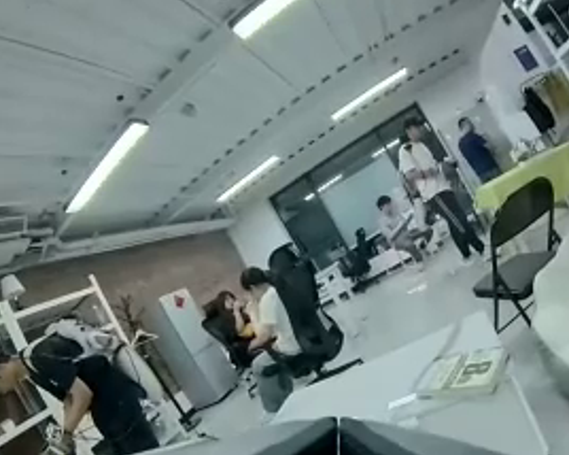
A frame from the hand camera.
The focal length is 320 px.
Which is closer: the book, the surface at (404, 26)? The book.
